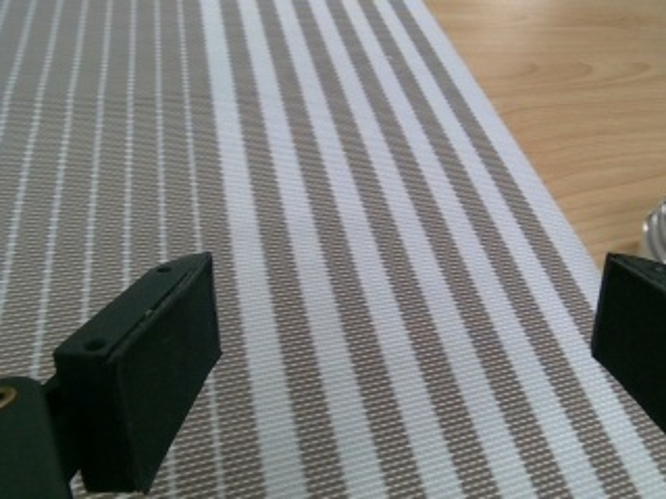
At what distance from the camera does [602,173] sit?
224mm

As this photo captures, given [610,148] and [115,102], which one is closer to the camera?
[115,102]

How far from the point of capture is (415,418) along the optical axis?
14.3 centimetres

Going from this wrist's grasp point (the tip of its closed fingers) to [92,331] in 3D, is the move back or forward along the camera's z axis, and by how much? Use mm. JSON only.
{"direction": "back", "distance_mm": 47}

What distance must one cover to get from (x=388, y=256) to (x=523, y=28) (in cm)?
23.4

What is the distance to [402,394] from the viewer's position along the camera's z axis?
14.7 centimetres

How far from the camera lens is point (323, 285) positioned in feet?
0.55

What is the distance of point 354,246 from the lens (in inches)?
7.11

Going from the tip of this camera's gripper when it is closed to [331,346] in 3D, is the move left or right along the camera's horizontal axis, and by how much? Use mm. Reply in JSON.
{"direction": "left", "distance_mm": 18}

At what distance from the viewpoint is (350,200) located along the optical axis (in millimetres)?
195

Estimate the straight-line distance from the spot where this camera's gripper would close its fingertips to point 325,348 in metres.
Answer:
0.05

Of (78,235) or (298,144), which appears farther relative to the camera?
(298,144)

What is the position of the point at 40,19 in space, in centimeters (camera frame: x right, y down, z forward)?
(-15.2, -12.0, 24.7)

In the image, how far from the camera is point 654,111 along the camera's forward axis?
0.27m

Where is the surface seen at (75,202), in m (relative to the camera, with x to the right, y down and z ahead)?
(-0.098, -0.018, 0.180)

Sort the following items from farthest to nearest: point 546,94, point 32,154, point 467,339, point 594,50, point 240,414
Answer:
point 594,50 > point 546,94 > point 32,154 > point 467,339 > point 240,414

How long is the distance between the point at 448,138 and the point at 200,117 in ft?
0.40

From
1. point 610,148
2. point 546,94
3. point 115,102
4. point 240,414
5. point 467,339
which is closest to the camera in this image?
point 240,414

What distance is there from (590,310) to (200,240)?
0.15 meters

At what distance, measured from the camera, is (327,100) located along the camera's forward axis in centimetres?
23.3

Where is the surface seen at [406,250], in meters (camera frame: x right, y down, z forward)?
(0.030, 0.000, 0.182)

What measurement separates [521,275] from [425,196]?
0.176 feet

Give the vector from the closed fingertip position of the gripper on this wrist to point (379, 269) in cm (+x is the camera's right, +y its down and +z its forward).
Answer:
(0.0, 0.0, 6.3)

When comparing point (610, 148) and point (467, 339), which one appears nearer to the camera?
point (467, 339)

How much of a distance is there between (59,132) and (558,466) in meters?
0.23

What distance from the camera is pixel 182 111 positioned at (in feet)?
0.71

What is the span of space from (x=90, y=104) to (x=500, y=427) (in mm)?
217
